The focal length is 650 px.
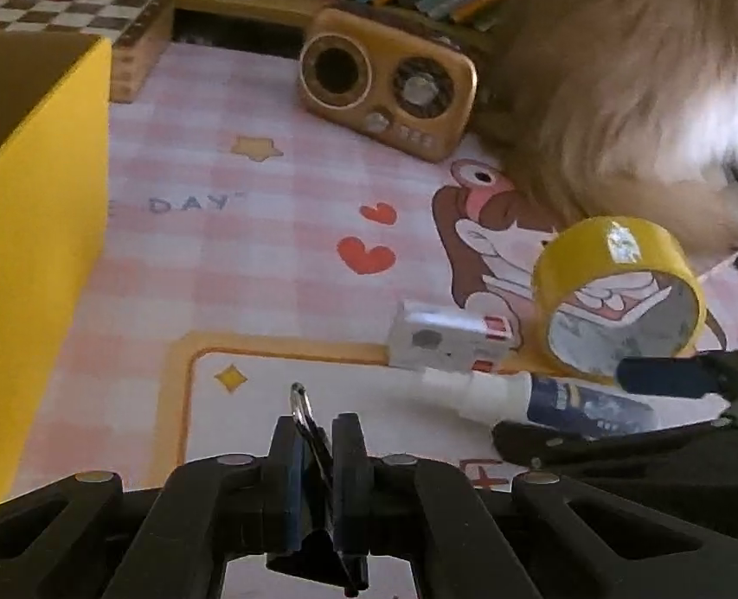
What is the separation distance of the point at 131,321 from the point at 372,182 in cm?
20.3

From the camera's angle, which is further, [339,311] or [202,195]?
[202,195]

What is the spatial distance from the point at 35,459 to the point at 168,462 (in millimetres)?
53

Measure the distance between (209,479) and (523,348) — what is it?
270 millimetres

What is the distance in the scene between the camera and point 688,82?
1.389 ft

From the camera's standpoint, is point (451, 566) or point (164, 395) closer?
point (451, 566)

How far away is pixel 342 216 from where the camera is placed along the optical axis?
394mm

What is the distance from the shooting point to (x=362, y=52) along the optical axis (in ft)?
1.431

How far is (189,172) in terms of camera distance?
39.2 cm

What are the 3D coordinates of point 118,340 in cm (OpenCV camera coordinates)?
(-11.3, 1.9, 27.8)

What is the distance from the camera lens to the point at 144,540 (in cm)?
7.3

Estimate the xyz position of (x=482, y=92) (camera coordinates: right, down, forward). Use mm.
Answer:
(102, -182, 546)

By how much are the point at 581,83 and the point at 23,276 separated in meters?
0.399

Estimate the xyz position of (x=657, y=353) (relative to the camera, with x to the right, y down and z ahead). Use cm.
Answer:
(15.8, 3.0, 32.8)

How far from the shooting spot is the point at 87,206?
0.272 m

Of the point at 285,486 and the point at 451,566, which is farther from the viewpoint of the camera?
the point at 285,486

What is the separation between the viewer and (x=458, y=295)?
36.2cm

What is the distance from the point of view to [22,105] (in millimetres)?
259

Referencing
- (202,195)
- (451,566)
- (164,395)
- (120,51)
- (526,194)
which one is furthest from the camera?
(526,194)

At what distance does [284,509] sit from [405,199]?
34.6 cm

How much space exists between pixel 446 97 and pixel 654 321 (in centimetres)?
20.9

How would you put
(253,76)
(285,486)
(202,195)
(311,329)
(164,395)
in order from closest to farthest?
(285,486), (164,395), (311,329), (202,195), (253,76)

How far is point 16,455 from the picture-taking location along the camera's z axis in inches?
8.44
